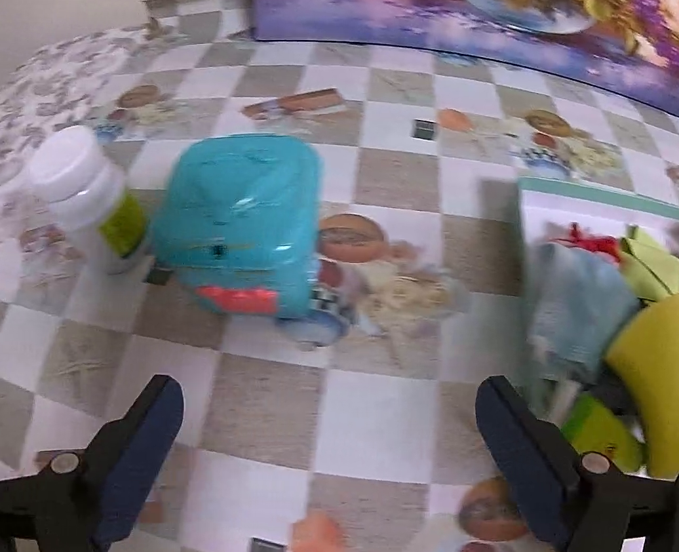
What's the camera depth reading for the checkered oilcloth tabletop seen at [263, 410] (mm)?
220

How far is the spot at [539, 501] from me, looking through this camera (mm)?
71

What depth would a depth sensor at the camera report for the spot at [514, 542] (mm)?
177

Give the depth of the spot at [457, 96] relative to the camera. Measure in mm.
354

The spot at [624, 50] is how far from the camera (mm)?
337

